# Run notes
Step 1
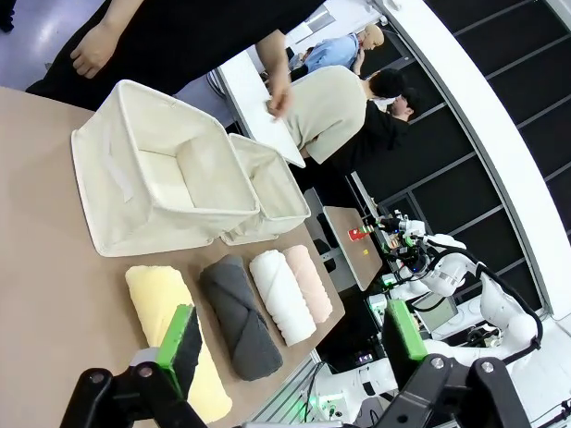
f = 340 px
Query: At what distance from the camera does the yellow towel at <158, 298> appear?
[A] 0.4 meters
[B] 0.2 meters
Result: [A] 0.4 meters
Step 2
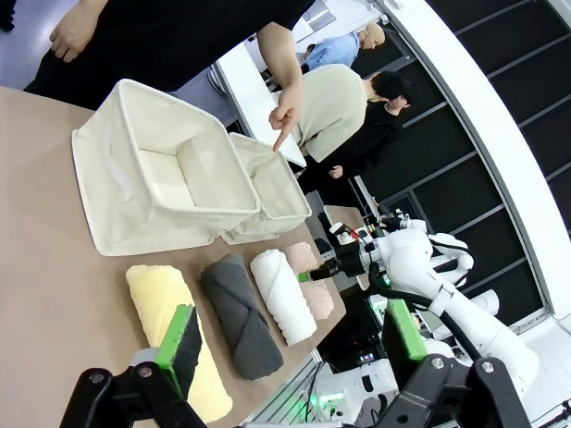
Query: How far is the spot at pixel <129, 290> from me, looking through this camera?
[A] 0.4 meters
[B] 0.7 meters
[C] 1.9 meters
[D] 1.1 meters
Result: [A] 0.4 meters
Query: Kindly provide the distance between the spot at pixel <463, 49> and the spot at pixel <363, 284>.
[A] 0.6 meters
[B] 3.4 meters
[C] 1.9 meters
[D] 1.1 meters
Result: [B] 3.4 meters
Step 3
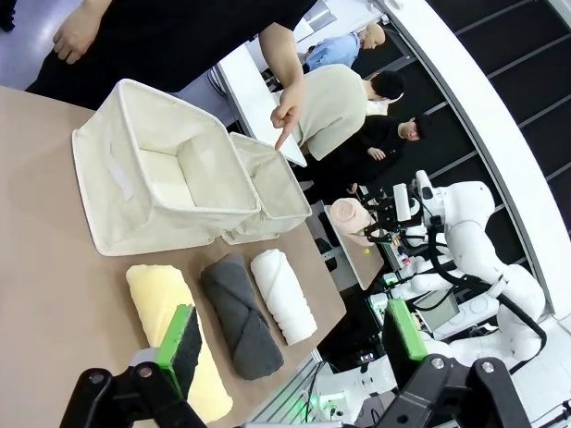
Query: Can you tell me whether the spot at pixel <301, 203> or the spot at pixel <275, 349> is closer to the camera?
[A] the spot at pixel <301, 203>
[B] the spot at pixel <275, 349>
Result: [B] the spot at pixel <275, 349>
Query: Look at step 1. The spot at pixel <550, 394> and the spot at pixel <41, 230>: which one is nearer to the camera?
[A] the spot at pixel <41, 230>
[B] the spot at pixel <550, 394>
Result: [A] the spot at pixel <41, 230>
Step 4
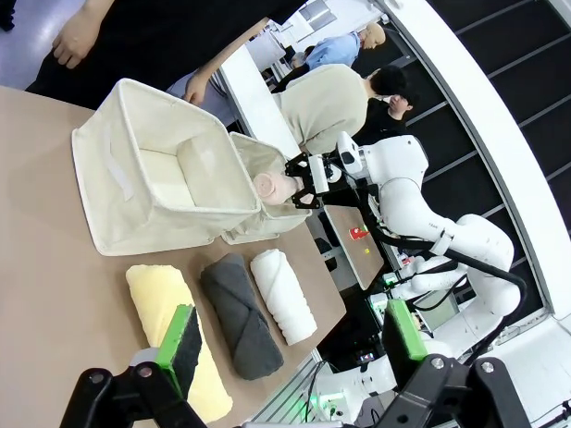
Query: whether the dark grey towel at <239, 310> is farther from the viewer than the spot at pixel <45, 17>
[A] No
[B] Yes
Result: [A] No
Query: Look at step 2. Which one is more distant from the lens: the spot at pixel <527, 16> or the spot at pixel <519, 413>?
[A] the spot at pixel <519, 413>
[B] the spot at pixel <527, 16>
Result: [B] the spot at pixel <527, 16>
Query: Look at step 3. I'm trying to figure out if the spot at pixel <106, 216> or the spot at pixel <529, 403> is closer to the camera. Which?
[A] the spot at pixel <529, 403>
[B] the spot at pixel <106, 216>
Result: [B] the spot at pixel <106, 216>
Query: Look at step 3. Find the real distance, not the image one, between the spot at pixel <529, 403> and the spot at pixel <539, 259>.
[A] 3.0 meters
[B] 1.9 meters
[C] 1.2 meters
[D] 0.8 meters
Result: [B] 1.9 meters
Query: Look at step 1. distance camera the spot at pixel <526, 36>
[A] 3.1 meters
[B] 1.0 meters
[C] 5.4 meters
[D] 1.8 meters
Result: [A] 3.1 meters
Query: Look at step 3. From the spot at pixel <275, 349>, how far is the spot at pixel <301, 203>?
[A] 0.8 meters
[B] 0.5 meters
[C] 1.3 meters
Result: [B] 0.5 meters
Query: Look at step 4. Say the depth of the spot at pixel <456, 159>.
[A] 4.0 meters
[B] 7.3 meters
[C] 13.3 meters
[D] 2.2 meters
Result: [A] 4.0 meters
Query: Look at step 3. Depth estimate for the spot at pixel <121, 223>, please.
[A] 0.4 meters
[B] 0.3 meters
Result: [A] 0.4 meters
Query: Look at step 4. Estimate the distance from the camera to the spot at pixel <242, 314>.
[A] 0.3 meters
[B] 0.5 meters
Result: [B] 0.5 meters
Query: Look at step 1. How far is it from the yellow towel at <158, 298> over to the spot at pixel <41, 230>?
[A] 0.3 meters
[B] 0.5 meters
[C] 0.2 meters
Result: [C] 0.2 meters
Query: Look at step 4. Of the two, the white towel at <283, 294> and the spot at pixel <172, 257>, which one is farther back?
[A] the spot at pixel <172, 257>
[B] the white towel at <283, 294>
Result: [B] the white towel at <283, 294>
